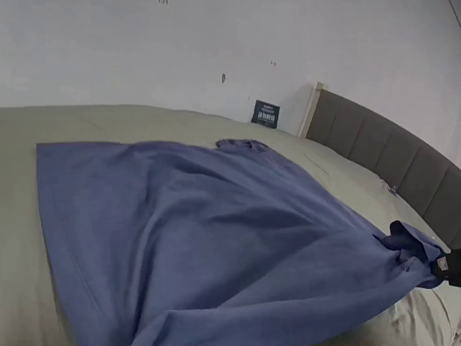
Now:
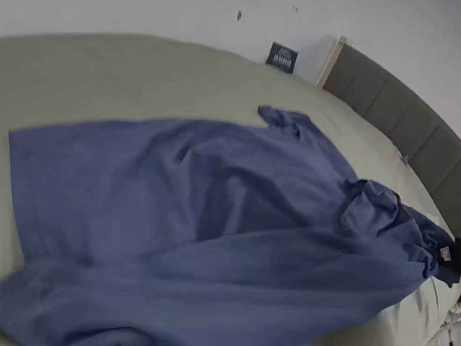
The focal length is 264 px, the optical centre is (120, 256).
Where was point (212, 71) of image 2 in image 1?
[206, 137]
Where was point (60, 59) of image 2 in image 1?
[64, 133]
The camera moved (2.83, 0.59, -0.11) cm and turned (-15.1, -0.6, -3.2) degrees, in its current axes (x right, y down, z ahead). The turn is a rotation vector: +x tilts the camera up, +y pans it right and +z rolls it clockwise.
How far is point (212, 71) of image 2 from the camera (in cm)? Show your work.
In image 1: (206, 137)
Lens distortion: too large to triangulate
Depth ~ 54.9 cm
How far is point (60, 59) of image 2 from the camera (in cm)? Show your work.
In image 1: (64, 133)
Lens distortion: too large to triangulate
Depth ~ 45.9 cm
